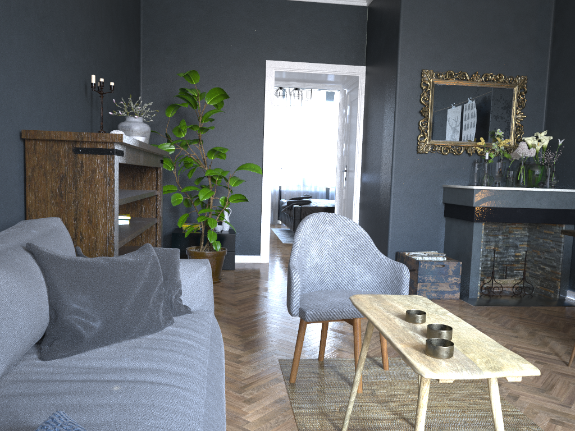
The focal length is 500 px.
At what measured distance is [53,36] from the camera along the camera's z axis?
2.73m

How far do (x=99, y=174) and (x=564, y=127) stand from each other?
4.10 metres

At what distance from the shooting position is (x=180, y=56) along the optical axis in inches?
214

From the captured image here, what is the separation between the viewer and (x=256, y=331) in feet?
10.5

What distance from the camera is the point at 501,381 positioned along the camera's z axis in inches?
99.1

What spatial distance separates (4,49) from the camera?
7.02ft

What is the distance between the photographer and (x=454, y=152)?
4.71 m

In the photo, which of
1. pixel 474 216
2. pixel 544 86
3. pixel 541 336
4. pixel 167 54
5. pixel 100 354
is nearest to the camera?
pixel 100 354

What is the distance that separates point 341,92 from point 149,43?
2538mm

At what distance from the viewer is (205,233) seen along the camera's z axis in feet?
16.8

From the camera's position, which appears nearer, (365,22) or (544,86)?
(544,86)

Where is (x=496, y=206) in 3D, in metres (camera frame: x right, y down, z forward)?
(1.76, -0.14, 4.20)

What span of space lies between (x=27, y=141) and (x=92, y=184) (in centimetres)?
35

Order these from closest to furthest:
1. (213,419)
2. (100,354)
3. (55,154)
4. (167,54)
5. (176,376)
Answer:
1. (213,419)
2. (176,376)
3. (100,354)
4. (55,154)
5. (167,54)

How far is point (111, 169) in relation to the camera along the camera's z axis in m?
2.39

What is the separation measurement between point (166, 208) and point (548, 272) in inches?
155

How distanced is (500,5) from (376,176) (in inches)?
76.7

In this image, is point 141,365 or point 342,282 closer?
point 141,365

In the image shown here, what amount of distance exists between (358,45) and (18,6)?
13.4 feet

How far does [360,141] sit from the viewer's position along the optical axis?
18.8ft

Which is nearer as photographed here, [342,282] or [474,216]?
[342,282]

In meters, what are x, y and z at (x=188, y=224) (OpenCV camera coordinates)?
(-1.07, 0.01, 5.37)

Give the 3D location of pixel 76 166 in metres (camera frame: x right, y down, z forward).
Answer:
(-1.00, -0.27, 2.37)
